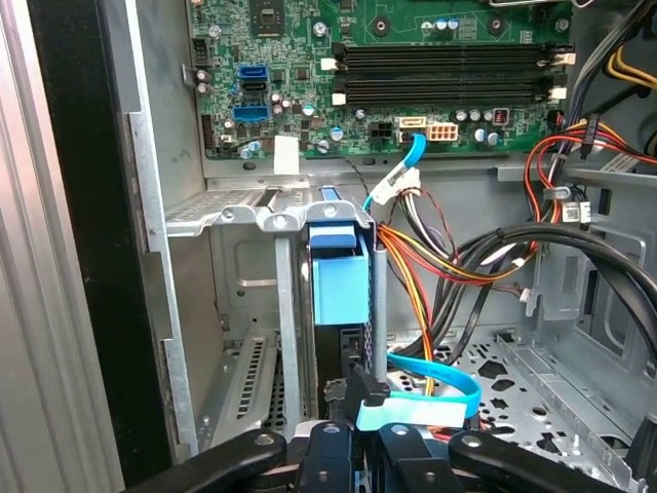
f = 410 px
Please report the distance between the lens and the disk at 339,282. Use a full sentence.
The scene depth at the disk at 339,282 is 15.7 cm.
Determine the distance from point 10,336 to the disk at 339,282. Use a full sentence.
The distance separating point 10,336 and the disk at 339,282 is roughly 31.4 cm.
what is the distance from camera to point 50,456 minus the distance to point 395,378
Use a full sentence.
Point 50,456 sits deeper in the scene than point 395,378, by 7.2 cm.
How far off is point 410,136 from whoever took this picture? Use a full sentence.
From the viewpoint of this photo, point 410,136 is 27.7 cm away.
How far is point 458,355 from where the picture was taken? Use a full sentence.
The estimated depth of point 458,355 from the camera is 30.5 cm.
How far back from the lens is point 624,66? Use a full sentence.
The photo places point 624,66 at a depth of 24.3 cm.
Going by depth from the camera, is point 199,131 the nearer one relative to point 10,336?
yes
